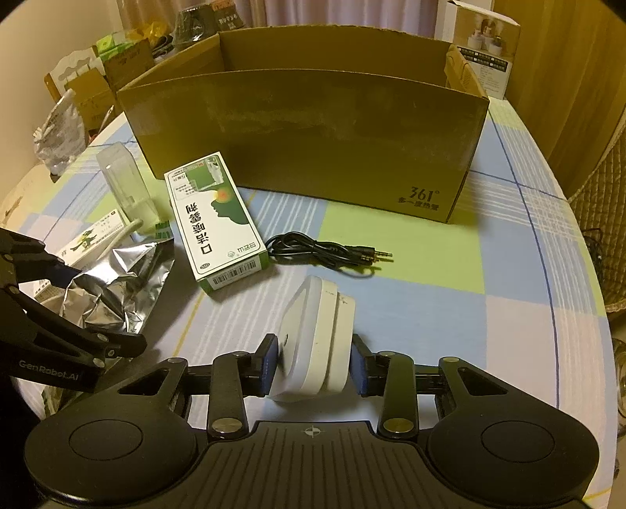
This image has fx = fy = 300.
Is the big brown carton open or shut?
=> open at the top
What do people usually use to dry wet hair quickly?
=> a hair dryer
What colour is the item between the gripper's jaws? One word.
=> White
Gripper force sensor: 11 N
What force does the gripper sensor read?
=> The gripper force sensor reads 11 N.
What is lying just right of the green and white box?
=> a coiled black cable
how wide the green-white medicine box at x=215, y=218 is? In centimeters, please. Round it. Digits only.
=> 5
